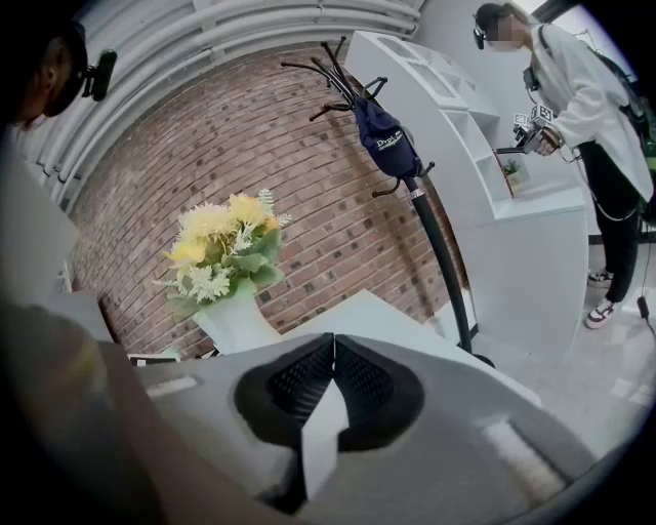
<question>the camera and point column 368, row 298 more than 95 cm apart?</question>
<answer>No</answer>
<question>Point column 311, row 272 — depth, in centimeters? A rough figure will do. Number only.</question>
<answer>64</answer>
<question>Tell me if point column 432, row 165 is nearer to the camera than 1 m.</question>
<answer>Yes</answer>
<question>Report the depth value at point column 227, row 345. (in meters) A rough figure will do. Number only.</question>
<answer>0.14</answer>
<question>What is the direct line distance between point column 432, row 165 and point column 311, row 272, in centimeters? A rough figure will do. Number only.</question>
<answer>63</answer>
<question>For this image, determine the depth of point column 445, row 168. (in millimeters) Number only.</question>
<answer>549</answer>
